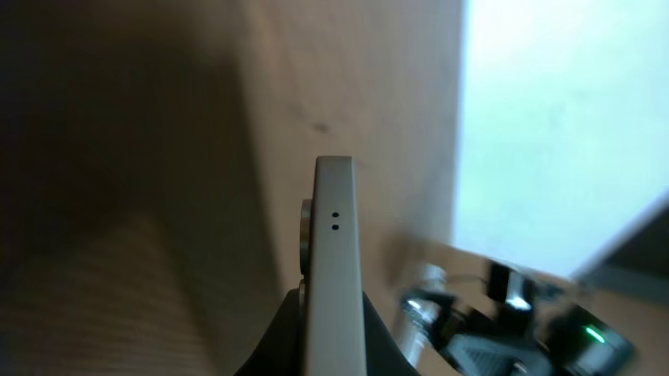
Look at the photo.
Prompt: What distance is point 65,147 from the camera at (centimetres)?
Response: Roughly 8.1 centimetres.

Prompt: Please determine whether point 607,174 is closer to the camera than point 250,326.
Response: Nope.

Prompt: What depth would a depth sensor at the camera report for point 367,183 (centimetres)?
Response: Roughly 29.0 centimetres.

Prompt: How far is point 333,273 from me, looking through this camera (centimetres)?
Response: Roughly 8.1 centimetres.

Prompt: Is point 405,66 nearer than 50 centimetres to the camera or not?
Response: Yep.

